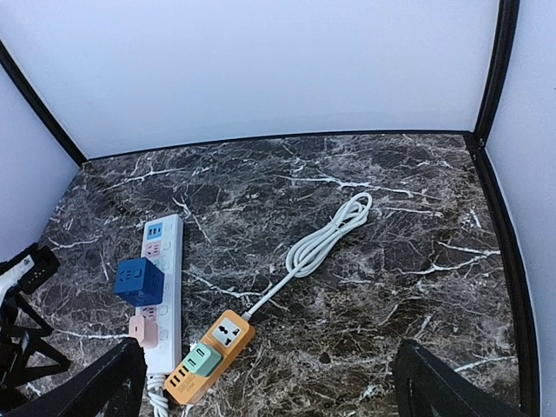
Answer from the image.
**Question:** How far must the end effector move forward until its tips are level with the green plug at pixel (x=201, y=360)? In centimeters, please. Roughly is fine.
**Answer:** 16

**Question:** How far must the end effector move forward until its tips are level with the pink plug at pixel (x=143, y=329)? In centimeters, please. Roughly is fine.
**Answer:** 21

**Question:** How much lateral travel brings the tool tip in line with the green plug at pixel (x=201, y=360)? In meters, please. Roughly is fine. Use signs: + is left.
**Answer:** +0.09

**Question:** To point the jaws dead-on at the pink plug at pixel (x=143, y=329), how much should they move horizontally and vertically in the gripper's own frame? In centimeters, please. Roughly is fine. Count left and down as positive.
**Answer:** (+18, +24)

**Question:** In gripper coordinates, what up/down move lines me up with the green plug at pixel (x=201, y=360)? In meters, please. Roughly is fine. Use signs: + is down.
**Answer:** +0.23

